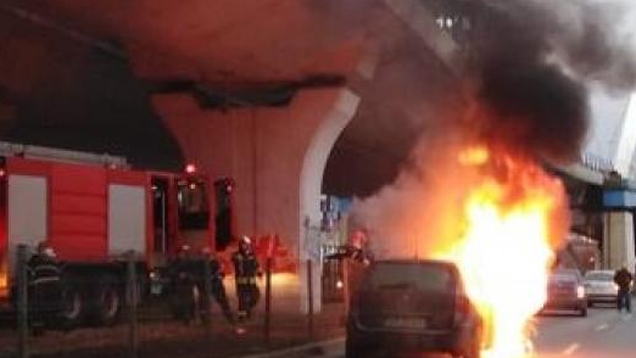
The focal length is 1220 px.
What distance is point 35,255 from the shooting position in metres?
14.3

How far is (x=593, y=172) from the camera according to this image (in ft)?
207

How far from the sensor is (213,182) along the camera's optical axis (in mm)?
25078

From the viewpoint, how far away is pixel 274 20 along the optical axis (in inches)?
964

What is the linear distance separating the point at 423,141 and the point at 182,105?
445 inches

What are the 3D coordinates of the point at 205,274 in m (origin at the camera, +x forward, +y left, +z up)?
(16.74, 1.53, -1.31)

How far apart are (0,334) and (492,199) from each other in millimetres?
23959

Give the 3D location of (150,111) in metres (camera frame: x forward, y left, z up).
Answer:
(35.33, 4.75, 1.92)

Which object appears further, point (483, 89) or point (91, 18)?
point (483, 89)

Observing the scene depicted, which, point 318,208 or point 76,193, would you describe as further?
point 318,208

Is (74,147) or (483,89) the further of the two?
(74,147)

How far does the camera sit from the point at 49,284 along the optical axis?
13071mm

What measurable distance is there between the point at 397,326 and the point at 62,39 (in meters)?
13.9

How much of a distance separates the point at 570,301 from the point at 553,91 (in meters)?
6.20

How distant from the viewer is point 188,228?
24539mm

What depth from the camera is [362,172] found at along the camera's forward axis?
53.2m

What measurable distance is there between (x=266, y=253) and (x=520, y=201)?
9932 millimetres

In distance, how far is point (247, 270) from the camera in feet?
72.9

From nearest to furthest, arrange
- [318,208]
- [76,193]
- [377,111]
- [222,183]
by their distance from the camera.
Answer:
1. [76,193]
2. [222,183]
3. [318,208]
4. [377,111]

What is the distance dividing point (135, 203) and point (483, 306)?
8.69m

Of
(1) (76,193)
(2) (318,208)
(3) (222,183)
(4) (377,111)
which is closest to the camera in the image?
(1) (76,193)

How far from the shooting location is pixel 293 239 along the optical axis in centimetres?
2905

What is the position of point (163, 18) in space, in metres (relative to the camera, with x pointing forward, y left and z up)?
(23.50, 2.90, 3.03)
